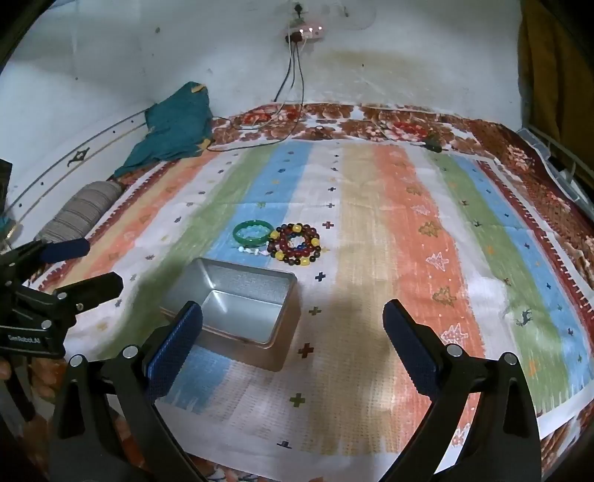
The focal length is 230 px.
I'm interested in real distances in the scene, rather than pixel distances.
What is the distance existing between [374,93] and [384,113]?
0.440 feet

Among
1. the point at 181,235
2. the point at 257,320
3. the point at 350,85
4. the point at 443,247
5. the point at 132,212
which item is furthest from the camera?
the point at 350,85

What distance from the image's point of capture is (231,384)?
20.1 centimetres

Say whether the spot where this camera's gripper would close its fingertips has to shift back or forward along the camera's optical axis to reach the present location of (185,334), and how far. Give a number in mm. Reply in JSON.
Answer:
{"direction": "back", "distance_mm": 44}

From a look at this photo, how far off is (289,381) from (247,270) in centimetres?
13.5

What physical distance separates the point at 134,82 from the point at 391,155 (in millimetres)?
1395

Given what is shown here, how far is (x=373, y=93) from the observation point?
81.9cm

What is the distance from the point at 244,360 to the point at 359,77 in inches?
42.25

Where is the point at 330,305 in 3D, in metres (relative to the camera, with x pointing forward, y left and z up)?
(0.278, -0.043, -0.080)

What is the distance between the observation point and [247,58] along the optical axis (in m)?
0.800

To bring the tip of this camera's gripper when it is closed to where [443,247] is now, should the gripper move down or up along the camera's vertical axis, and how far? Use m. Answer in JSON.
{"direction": "up", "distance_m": 0.028}

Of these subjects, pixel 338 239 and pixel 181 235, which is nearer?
pixel 338 239

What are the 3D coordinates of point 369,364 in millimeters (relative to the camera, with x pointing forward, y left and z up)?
(211, -78, -131)

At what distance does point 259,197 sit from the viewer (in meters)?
0.494

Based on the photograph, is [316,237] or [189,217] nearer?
[316,237]

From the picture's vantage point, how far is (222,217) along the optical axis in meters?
0.450

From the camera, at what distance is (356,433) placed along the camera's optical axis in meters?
0.149

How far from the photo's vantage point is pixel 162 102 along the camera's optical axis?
0.947 metres

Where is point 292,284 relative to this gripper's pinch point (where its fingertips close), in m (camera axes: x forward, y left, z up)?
(0.104, 0.005, -0.007)

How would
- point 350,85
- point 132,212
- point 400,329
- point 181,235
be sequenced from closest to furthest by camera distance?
point 400,329, point 181,235, point 132,212, point 350,85

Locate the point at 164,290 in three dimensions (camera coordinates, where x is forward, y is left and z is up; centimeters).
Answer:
(31.0, 20.7, -7.5)

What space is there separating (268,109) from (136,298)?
98.6cm

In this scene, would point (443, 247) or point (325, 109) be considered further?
point (325, 109)

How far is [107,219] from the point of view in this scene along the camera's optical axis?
525 mm

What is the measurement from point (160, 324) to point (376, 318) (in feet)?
0.939

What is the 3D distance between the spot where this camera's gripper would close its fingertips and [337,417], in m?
0.139

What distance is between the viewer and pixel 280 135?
31.68 inches
